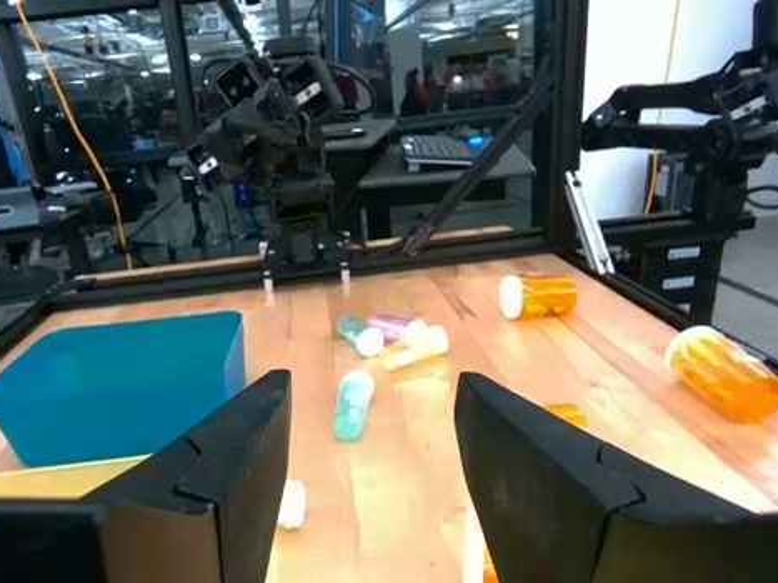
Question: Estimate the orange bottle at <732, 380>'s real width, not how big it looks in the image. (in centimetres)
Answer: It's about 5 centimetres across.

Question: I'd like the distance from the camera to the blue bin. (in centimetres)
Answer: Maybe 40 centimetres.

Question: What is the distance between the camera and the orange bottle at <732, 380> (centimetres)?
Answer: 39 centimetres.

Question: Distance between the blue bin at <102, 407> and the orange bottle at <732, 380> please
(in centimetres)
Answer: They're about 46 centimetres apart.

